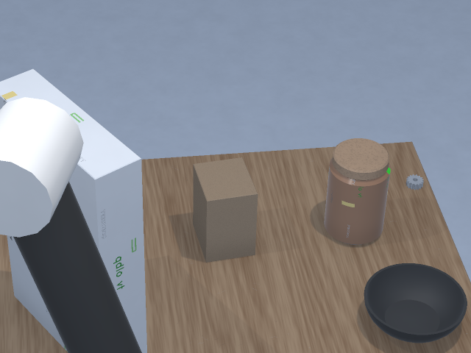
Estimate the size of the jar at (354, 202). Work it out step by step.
Physical size ≈ 13.2 cm
Endpoints: (350, 243), (363, 138)
Size in the image = √((363 - 350)² + (243 - 138)²) = 106 px
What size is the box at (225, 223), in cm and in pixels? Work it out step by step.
Physical size ≈ 12.1 cm
Endpoints: (225, 159), (225, 259)
Size in the image = 259 - 159 = 100 px
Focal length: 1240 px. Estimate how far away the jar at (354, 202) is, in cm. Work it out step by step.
Distance = focal length · physical size / size in the image = 1240 · 13.2 / 106 = 154.4 cm
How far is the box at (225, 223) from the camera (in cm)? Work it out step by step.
Distance = focal length · physical size / size in the image = 1240 · 12.1 / 100 = 150.0 cm
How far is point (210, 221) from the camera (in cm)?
146.9
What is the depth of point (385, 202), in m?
1.518
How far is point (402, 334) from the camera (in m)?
1.375
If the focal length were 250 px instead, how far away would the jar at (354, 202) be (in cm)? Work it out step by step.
Distance = focal length · physical size / size in the image = 250 · 13.2 / 106 = 31.1 cm
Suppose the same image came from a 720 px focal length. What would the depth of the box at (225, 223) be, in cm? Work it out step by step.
Distance = focal length · physical size / size in the image = 720 · 12.1 / 100 = 87.1 cm
